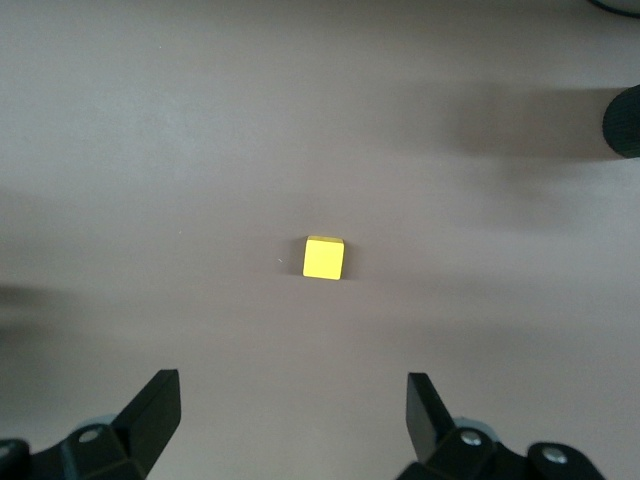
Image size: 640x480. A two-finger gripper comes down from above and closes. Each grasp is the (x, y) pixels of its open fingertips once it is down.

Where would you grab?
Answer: [[299, 252], [348, 258]]

